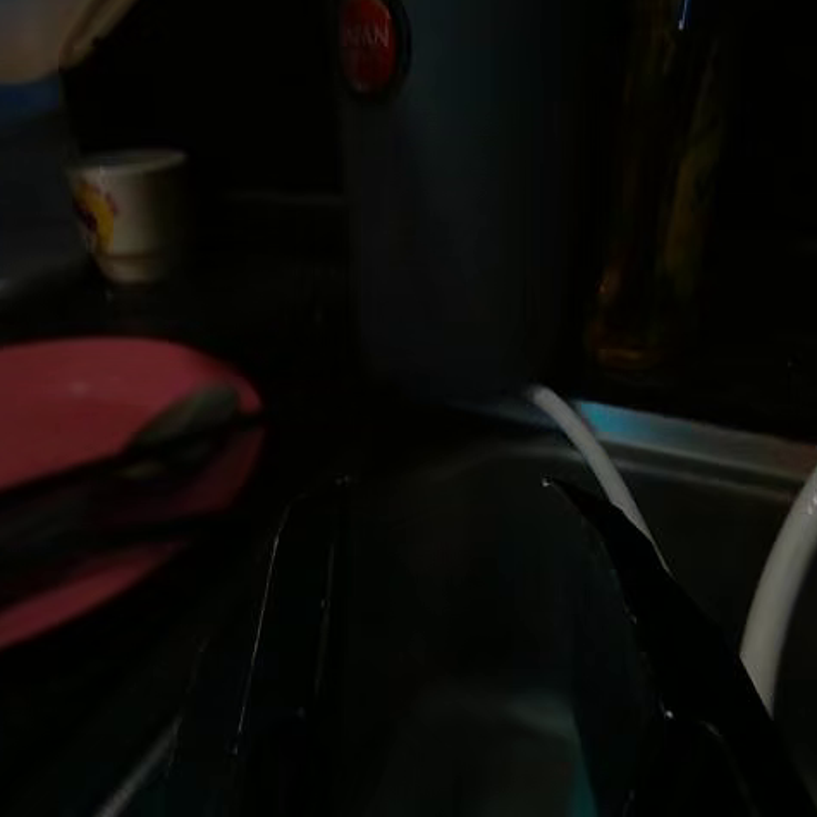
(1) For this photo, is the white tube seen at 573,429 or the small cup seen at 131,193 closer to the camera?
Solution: the white tube
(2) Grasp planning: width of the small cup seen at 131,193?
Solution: roughly 2.8 in
